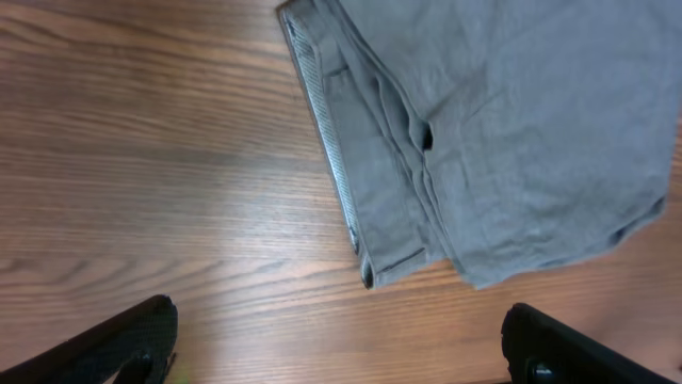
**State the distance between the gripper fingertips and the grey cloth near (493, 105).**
roughly 197 mm

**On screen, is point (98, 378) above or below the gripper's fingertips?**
below

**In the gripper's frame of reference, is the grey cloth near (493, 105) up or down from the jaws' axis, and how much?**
23 mm up

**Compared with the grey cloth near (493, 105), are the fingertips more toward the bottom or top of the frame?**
bottom

